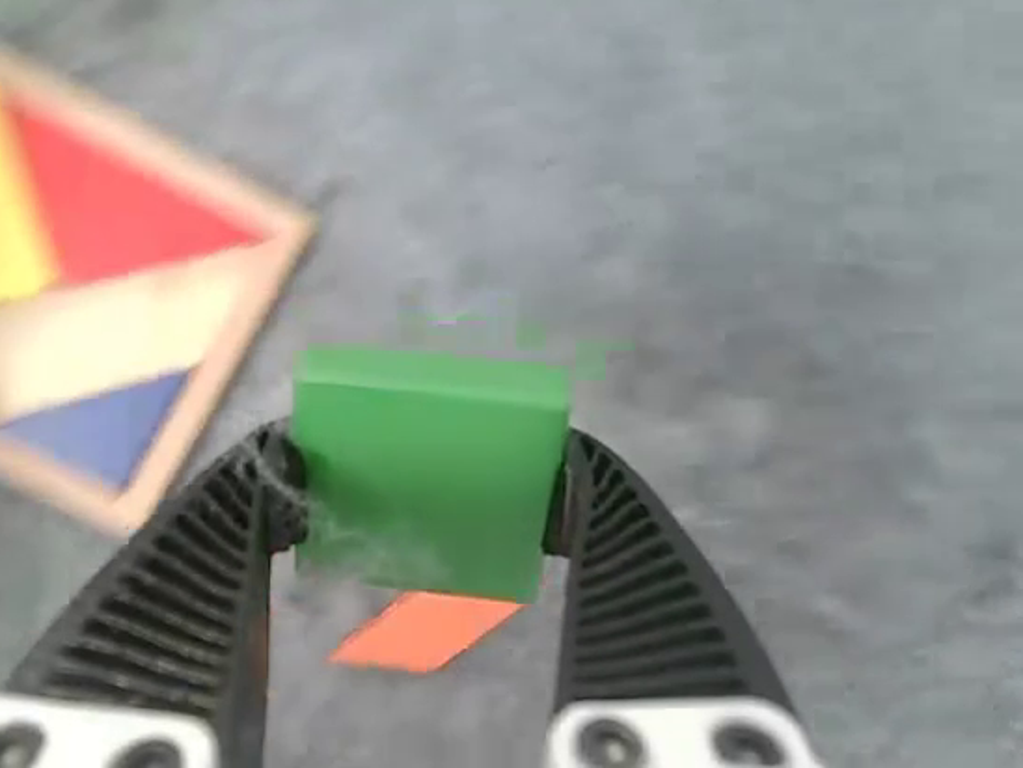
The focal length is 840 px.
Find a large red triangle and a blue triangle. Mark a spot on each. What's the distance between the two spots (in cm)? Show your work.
Large red triangle: pixel (114, 219), depth ≈ 27.8 cm
Blue triangle: pixel (101, 433), depth ≈ 27.5 cm
Gap across the image ≈ 7.0 cm
Depth gap = 27.8 - 27.5 = 0.3 cm
Straight-line distance = √(gap across the image² + depth gap²) = √(7.0² + 0.3²) = 7.0 cm
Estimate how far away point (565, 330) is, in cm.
30.4
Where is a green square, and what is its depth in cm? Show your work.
Position in the image: (433, 452)
Opposite edges: (307, 459), (551, 484)
Size in pixels = √((551 - 307)² + (484 - 459)²) = 245 px
Actual size ≈ 3.5 cm
Distance from the camera = focal length × actual size / size in pixels = 840 × 3.5 / 245 = 12.0 cm
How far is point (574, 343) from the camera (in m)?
0.30
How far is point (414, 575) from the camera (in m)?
0.12
